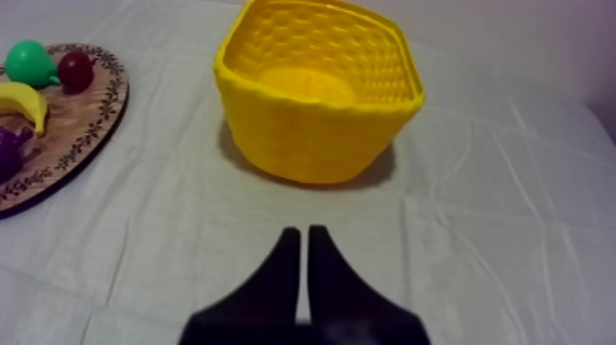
Q: What depth would a depth sensor at the camera report for the spot at pixel (27, 180)? A rough figure will do.
A: Around 26 centimetres.
Q: please estimate depth for the spot at pixel (304, 86)
A rough figure will do.
A: Around 43 centimetres.
Q: Need the closer of the spot at pixel (228, 38) and the spot at pixel (194, 136) to the camera.
A: The spot at pixel (228, 38).
Q: From where this photo was taken, how far away is the spot at pixel (351, 105)? A rough figure will do.
A: Around 25 centimetres.
Q: What's the range from the camera to the spot at pixel (558, 254)? A rough figure will do.
A: Around 34 centimetres.
Q: Could you estimate how far the spot at pixel (538, 209) is from the camera? A rough figure will do.
A: Around 38 centimetres.
Q: How much distance lies between the spot at pixel (27, 180) and the spot at pixel (228, 38), point to point? A rough figure will do.
A: Around 24 centimetres.
